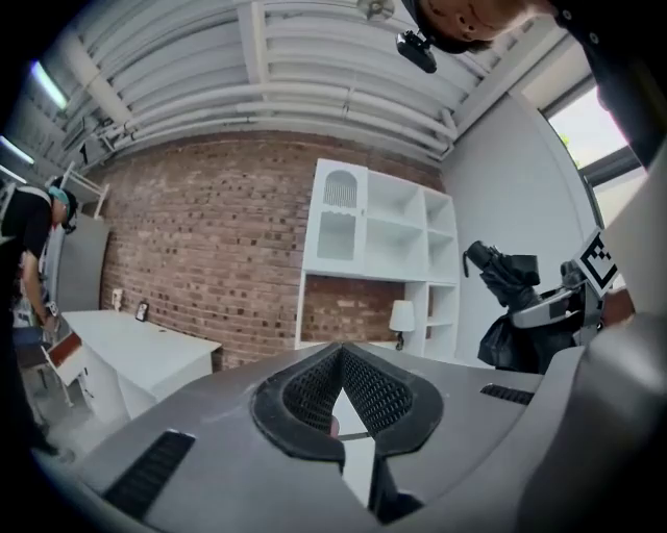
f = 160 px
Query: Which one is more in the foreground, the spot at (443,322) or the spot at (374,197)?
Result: spot at (443,322)
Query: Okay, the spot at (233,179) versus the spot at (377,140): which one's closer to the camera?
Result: spot at (233,179)
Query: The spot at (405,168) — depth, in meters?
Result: 1.305
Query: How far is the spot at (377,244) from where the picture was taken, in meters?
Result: 1.052
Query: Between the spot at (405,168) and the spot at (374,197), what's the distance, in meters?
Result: 0.622
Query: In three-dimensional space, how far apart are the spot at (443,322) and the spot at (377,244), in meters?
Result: 0.681
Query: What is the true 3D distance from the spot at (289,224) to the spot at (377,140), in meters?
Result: 1.154
